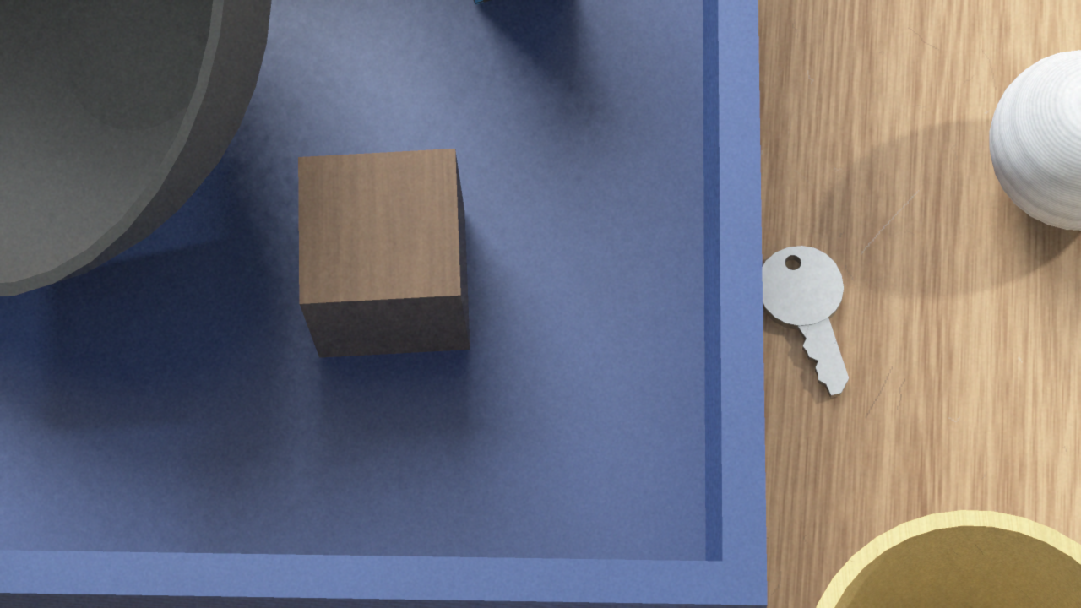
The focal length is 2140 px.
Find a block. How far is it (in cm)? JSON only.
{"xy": [382, 252], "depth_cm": 48.4}
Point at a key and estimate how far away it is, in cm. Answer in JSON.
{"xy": [808, 307], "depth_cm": 51.5}
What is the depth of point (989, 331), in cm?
51.5
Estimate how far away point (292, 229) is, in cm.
52.6
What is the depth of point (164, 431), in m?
0.508
